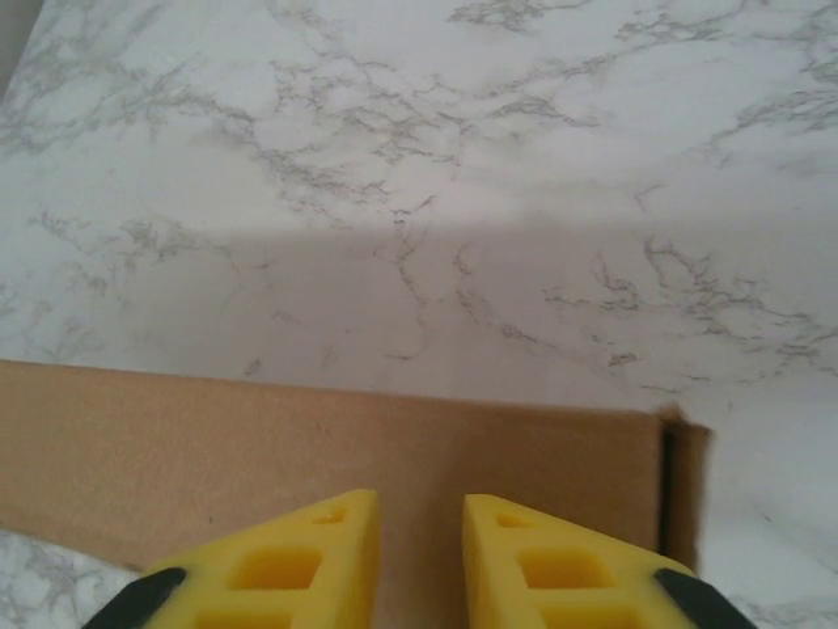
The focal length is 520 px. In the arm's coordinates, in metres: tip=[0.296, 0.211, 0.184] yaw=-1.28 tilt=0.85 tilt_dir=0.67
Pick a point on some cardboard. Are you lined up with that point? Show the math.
Cardboard: at (132, 468)
Spot straight below the gripper: (439, 516)
Gap right in the picture: about -0.091 m
Gap up in the picture: about 0.010 m
Picture right, in the arm's axes = (cos(yaw), sin(yaw)) = (cos(-1.28), sin(-1.28)) = (0.287, -0.958)
Picture up, in the arm's axes = (-sin(yaw), cos(yaw)) = (0.958, 0.287)
Move = gap right * picture right + gap up * picture up = -0.091 * (0.287, -0.958) + 0.010 * (0.958, 0.287) = (-0.017, 0.090) m
Goal = tip + move = (0.296, 0.211) + (-0.017, 0.090) = (0.279, 0.301) m
Distance to move = sqrt((-0.017)^2 + 0.090^2) = 0.092 m
Lined up (within 0.02 m)? 0.092 >= 0.02, so no
